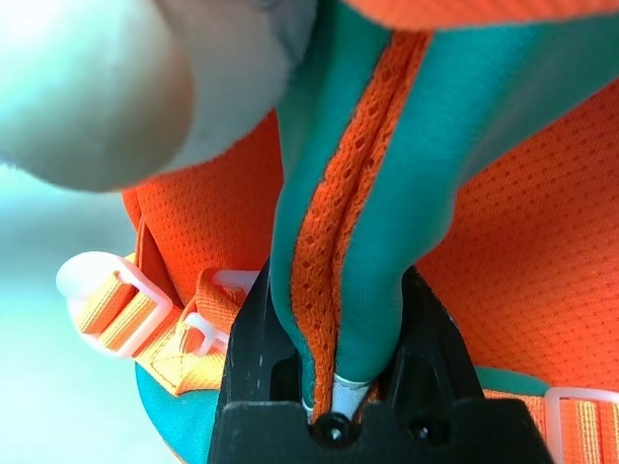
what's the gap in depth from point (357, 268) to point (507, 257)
1.7 inches
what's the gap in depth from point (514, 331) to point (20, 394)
3.2 inches
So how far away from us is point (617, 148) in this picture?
3.6 inches
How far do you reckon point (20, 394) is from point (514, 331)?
8.9 inches
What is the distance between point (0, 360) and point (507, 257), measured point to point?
9.9 inches
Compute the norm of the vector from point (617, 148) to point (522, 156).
0.8 inches
